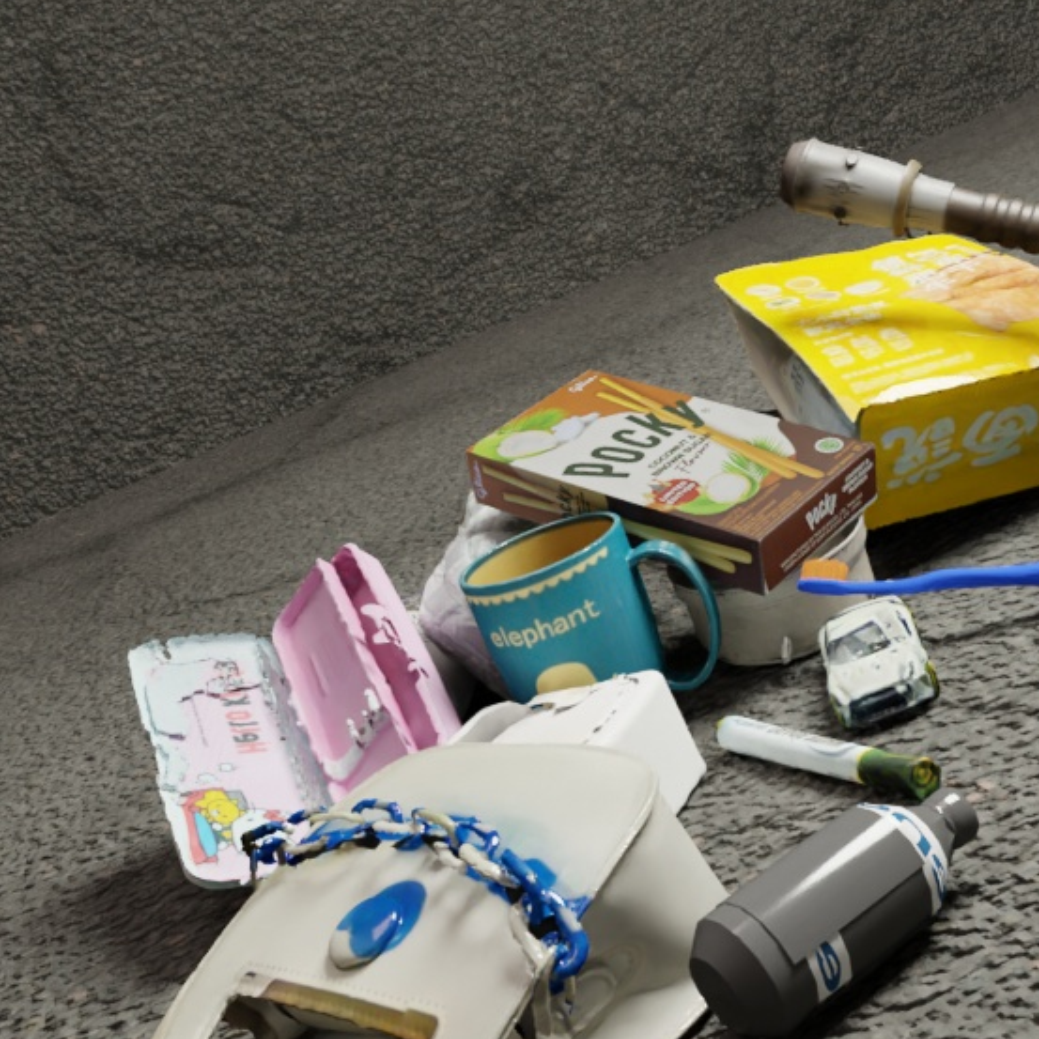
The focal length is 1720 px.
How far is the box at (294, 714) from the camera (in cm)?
85.6
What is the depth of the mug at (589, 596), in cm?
82.9
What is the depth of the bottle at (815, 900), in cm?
56.5
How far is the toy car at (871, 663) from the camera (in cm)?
78.2
